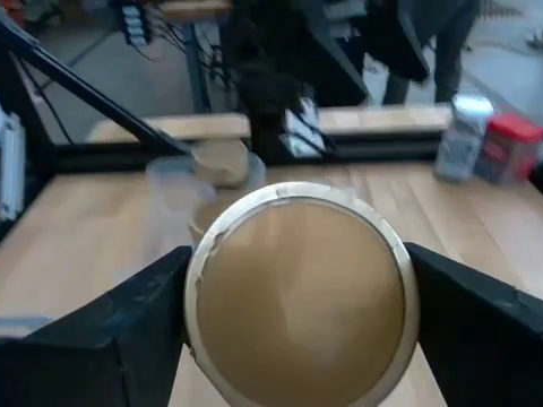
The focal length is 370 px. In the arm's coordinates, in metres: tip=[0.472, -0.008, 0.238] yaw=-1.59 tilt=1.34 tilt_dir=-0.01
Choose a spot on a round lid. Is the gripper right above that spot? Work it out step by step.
Round lid: pixel (301, 303)
Spot straight below the gripper: (293, 266)
Offset right in the image ≈ 0.000 m
Offset up in the image ≈ -0.020 m
Image right, in the arm's axes = (cos(yaw), sin(yaw)) = (cos(-1.59), sin(-1.59)) = (-0.019, -1.000)
Image up, in the arm's axes = (-sin(yaw), cos(yaw)) = (1.000, -0.019)
Move = offset right × image right + offset up × image up = 0.000 × (-0.019, -1.000) + (-0.020) × (1.000, -0.019) = (-0.020, 0.000) m
New position = tip + move = (0.472, -0.008) + (-0.020, 0.000) = (0.452, -0.008) m
Distance to move = √((-0.020)² + 0.000²) = 0.02000 m
Lined up (within 0.02 m)? 0.02000 ≥ 0.02, so no
